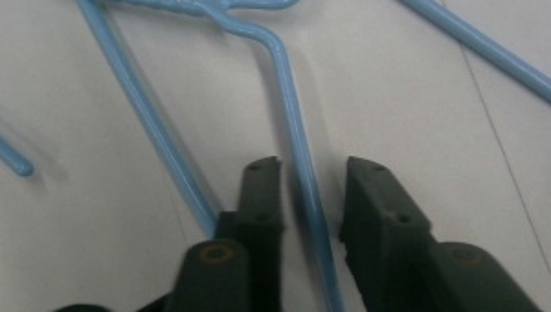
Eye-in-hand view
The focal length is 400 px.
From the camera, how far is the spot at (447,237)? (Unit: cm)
10.9
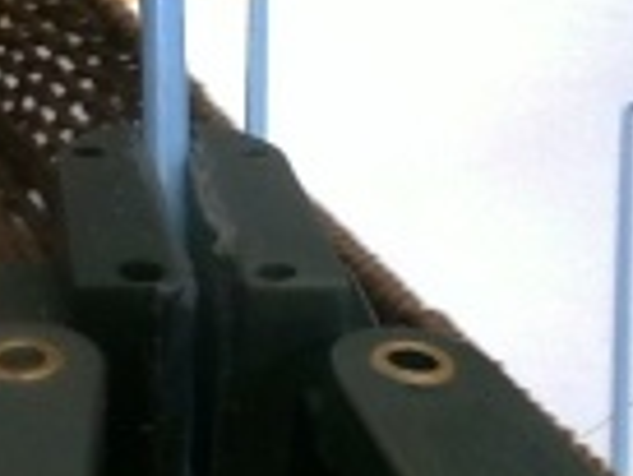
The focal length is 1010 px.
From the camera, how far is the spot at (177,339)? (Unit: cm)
8.9
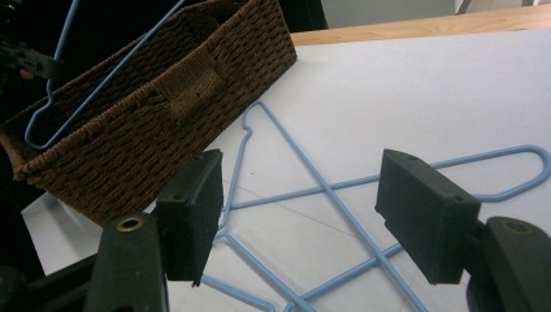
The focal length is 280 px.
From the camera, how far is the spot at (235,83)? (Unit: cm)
39.6
